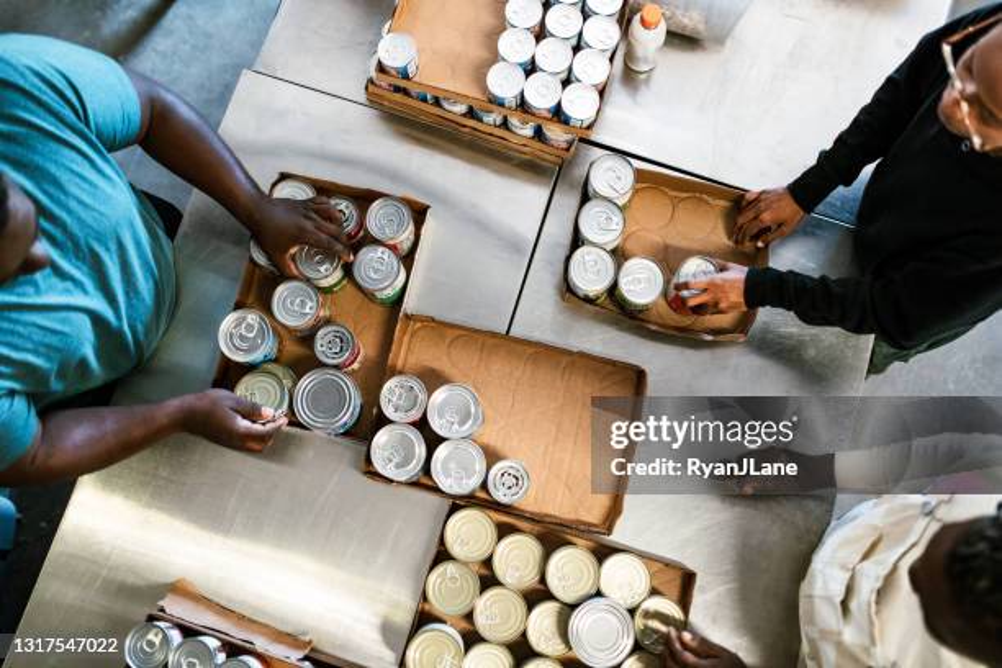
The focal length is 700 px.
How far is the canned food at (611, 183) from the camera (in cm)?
145.3
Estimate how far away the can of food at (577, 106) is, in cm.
138.3
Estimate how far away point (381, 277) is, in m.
1.370
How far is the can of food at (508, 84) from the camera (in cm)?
138.9
